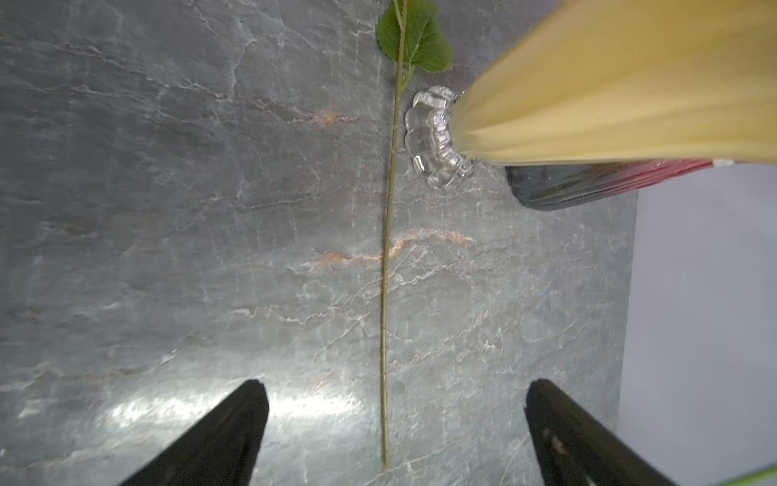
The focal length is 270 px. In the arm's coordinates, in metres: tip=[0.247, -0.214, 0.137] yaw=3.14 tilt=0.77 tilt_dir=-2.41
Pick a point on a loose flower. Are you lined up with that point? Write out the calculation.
Loose flower: at (385, 269)
Spot straight below the gripper: (292, 317)
Gap right in the picture ≈ 0.075 m
Gap up in the picture ≈ 0.028 m
Picture right, in the arm's axes = (cos(yaw), sin(yaw)) = (cos(3.14), sin(3.14)) = (-1.000, 0.002)
Picture up, in the arm's axes = (-sin(yaw), cos(yaw)) = (-0.002, -1.000)
Move = gap right × picture right + gap up × picture up = 0.075 × (-1.000, 0.002) + 0.028 × (-0.002, -1.000) = (-0.075, -0.028) m
Goal = tip + move = (0.247, -0.214) + (-0.075, -0.028) = (0.172, -0.242) m
Length of the move = √((-0.075)² + (-0.028)²) = 0.080 m
Lined up (within 0.02 m)? 0.080 ≥ 0.02, so no
